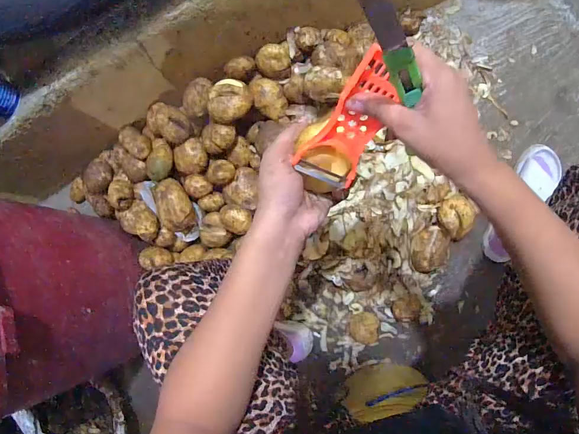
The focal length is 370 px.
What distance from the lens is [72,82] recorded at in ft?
1.863

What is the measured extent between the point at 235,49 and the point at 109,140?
0.378m

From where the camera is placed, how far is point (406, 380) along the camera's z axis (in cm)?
62.0

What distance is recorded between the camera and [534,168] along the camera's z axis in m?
0.611

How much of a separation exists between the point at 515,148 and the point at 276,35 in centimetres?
56.4

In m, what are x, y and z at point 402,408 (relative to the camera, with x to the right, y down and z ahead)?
(0.148, 0.257, 0.421)

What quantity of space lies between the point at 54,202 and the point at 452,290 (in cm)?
103.7

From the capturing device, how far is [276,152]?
314 millimetres

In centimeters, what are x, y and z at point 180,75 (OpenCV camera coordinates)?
(-23.2, -29.4, 70.5)

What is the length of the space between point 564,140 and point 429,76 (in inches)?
25.70

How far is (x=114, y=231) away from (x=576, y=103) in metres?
1.068

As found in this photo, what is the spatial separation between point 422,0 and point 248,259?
2.433 ft

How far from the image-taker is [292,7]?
0.607 meters

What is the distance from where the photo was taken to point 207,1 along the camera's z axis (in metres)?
0.518

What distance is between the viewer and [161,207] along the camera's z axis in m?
0.718

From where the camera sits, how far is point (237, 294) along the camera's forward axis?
1.005 feet

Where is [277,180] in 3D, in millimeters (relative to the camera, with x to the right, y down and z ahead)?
(-10, -31, 312)

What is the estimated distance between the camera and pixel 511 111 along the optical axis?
67.3 centimetres
